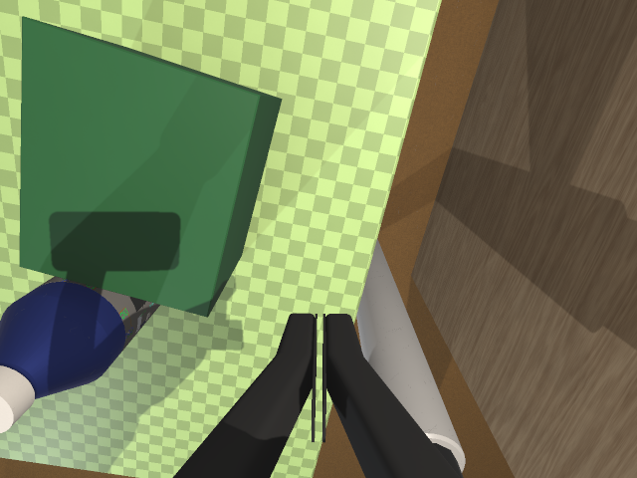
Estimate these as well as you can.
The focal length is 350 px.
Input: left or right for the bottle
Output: left
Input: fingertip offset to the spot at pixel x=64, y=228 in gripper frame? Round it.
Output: left by 15 cm, up by 0 cm, forward by 9 cm
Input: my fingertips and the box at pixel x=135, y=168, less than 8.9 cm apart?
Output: no
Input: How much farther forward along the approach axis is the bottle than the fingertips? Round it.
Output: 6 cm
